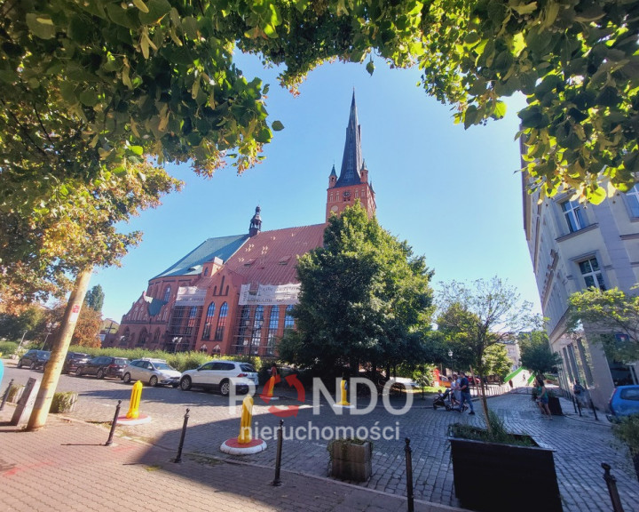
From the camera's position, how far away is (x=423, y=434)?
873cm

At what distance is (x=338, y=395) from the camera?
1672 cm

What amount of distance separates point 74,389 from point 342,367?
14.8 m

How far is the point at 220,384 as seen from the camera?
15.6 m

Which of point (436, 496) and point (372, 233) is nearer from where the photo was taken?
point (436, 496)

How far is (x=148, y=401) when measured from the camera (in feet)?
39.4

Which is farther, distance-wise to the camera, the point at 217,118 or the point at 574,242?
the point at 574,242

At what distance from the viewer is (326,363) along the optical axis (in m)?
19.6

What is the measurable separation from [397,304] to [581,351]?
11.0 metres

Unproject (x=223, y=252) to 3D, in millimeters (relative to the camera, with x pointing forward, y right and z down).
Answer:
(58625, -19485, -808)

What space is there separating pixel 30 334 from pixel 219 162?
6523 cm

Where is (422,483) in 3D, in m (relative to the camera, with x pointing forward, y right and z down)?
(4.98, 1.78, 3.90)

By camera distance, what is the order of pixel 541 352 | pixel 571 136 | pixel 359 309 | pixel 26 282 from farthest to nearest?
pixel 541 352 > pixel 359 309 > pixel 26 282 > pixel 571 136

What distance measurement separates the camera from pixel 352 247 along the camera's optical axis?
1956 centimetres

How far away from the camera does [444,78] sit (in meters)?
5.25

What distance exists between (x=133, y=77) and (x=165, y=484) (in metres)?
5.53

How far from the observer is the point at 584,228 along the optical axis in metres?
16.8

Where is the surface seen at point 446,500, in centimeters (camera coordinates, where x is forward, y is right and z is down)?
(432, 190, 365)

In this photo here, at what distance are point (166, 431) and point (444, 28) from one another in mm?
10511

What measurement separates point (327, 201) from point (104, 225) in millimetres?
40737

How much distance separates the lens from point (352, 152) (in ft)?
169

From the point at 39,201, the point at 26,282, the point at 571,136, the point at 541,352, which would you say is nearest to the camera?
the point at 571,136

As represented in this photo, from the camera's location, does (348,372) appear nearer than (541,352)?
Yes
